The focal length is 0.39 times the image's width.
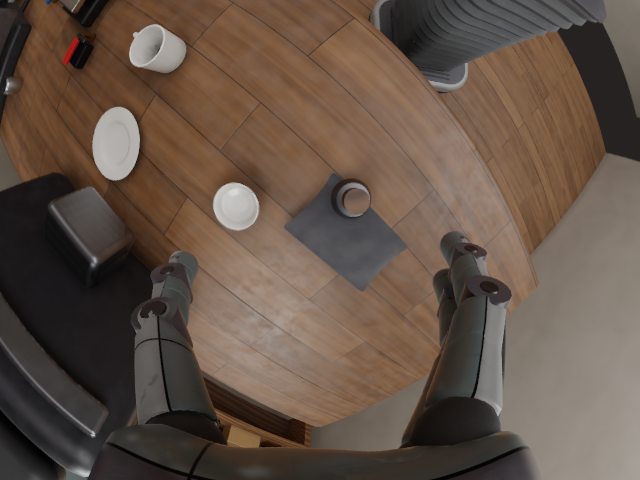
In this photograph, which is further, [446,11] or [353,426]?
[353,426]

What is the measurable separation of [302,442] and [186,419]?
239.5cm

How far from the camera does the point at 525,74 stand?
38.76 inches

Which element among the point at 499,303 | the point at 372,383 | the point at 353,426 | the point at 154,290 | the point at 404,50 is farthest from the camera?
the point at 353,426

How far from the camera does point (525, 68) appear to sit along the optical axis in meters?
0.966

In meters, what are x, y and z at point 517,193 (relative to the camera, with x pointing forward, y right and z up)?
(1.324, 1.377, 0.324)

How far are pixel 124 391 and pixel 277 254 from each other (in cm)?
40.5

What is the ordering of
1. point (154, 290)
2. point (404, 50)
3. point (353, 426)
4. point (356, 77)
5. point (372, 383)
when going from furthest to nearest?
point (353, 426) > point (404, 50) > point (372, 383) > point (356, 77) > point (154, 290)

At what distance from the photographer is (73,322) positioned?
0.845 ft

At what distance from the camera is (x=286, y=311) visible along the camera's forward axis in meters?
0.566

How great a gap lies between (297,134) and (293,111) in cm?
4.3

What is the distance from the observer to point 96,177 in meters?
0.429

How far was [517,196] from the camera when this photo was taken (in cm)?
133.2

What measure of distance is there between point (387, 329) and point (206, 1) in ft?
2.826

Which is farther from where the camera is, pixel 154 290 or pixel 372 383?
pixel 372 383

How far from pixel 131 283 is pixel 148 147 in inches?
11.49

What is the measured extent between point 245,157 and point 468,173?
0.442 m

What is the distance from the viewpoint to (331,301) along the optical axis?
0.553 meters

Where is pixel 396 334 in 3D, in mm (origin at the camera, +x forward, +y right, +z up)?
(598, 201, -248)

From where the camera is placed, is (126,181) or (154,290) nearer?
(154,290)

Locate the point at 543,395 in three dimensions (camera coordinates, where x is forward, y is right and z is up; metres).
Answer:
(0.803, 1.290, -0.897)

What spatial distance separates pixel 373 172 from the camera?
438 millimetres

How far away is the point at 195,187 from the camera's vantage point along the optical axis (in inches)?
17.67
